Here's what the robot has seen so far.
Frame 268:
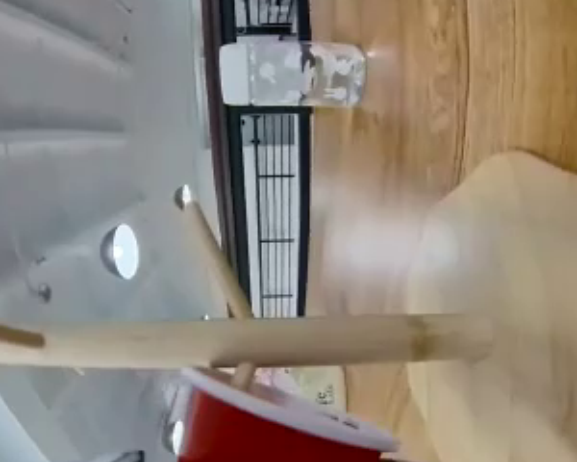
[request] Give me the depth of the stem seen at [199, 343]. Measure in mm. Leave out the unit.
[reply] 100
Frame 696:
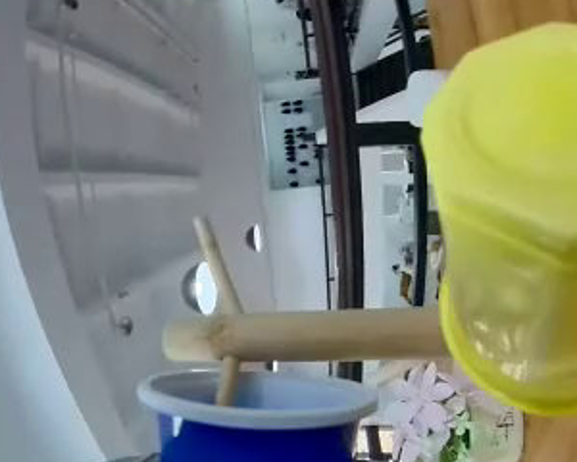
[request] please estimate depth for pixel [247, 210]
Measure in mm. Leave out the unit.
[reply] 6651
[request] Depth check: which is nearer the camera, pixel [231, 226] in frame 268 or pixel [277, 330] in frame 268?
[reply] pixel [277, 330] in frame 268
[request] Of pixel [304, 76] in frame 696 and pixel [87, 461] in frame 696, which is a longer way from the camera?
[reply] pixel [304, 76] in frame 696
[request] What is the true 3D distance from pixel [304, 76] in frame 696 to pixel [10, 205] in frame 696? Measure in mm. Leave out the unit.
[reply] 6747
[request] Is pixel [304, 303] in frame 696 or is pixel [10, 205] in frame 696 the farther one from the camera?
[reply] pixel [304, 303] in frame 696
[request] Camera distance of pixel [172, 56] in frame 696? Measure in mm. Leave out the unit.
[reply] 5339
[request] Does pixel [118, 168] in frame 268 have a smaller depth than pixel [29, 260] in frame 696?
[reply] no
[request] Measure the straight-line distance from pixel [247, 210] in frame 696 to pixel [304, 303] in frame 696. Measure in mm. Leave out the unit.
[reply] 2567
